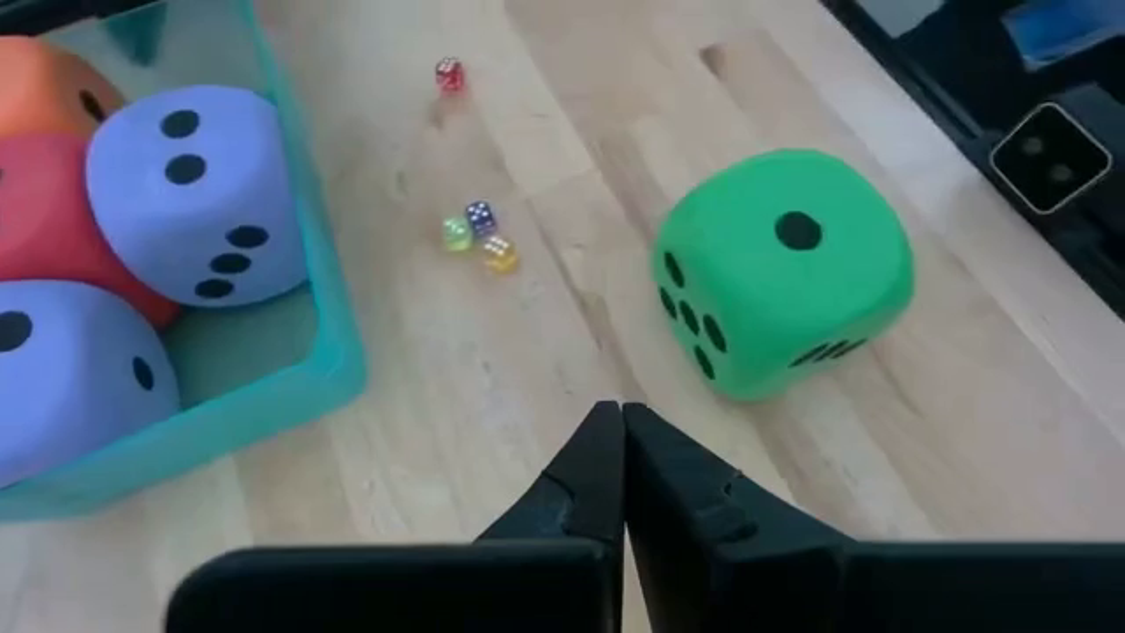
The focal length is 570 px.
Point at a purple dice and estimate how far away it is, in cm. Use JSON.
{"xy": [194, 204], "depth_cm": 23.6}
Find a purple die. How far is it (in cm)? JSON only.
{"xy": [479, 211], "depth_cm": 30.8}
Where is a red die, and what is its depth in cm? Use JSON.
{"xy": [53, 243], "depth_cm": 23.6}
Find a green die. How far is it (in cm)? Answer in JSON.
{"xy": [783, 261], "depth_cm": 20.7}
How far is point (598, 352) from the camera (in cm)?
28.5
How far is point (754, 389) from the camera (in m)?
0.238
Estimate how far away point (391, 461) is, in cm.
27.1
